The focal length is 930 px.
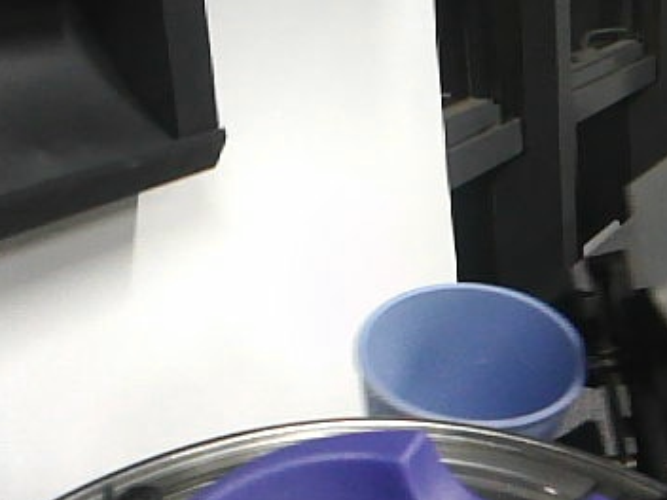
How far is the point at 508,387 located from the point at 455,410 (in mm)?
25

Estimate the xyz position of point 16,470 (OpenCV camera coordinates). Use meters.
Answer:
(-0.174, 0.122, 0.529)

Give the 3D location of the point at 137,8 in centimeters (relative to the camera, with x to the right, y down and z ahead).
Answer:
(-10.0, -12.4, 50.1)

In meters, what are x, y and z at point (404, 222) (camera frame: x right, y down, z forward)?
(0.065, -0.025, 0.853)

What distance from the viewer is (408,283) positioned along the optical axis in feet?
2.84

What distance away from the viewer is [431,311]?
386 mm

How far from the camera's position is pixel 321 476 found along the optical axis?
9.7 centimetres

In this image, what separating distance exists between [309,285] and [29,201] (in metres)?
0.32

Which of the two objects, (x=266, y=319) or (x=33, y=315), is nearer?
(x=33, y=315)

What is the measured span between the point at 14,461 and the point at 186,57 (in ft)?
0.79

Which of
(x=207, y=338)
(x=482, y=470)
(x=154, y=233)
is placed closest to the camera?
(x=482, y=470)

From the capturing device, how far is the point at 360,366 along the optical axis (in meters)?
0.36

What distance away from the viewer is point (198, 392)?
644 mm

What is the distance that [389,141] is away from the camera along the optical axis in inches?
32.13

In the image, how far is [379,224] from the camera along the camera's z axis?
0.82 m

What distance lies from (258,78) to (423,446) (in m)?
0.59

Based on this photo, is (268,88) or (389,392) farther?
(268,88)

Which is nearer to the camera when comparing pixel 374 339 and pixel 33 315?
pixel 374 339

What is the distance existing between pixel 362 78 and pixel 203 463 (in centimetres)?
61.9

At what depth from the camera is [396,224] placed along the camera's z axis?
84.1 centimetres

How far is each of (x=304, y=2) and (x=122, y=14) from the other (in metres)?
0.22

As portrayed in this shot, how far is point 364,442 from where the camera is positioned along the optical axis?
0.327 ft

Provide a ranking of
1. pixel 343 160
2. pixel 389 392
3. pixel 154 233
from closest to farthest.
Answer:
pixel 389 392 → pixel 154 233 → pixel 343 160
